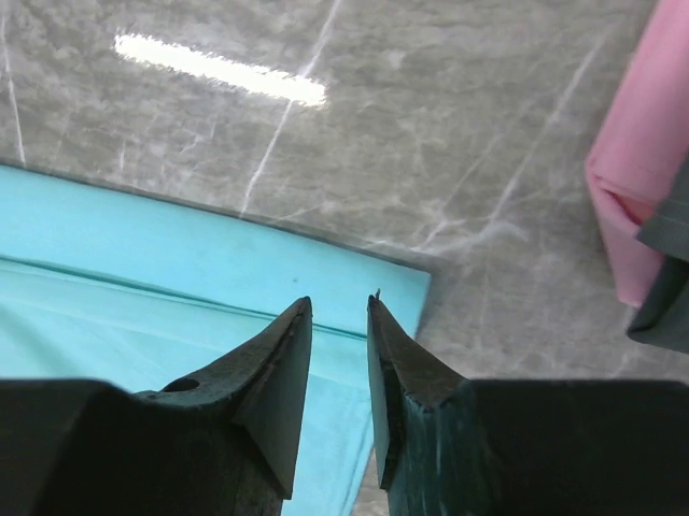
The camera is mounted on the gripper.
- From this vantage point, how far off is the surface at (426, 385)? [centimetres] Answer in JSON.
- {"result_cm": 8}
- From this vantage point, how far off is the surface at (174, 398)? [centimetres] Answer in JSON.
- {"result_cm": 7}
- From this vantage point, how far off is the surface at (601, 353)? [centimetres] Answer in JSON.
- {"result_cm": 23}
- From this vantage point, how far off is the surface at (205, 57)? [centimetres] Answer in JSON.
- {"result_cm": 21}
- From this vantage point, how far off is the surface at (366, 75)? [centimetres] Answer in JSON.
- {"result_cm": 20}
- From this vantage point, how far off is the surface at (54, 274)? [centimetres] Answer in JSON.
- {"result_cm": 27}
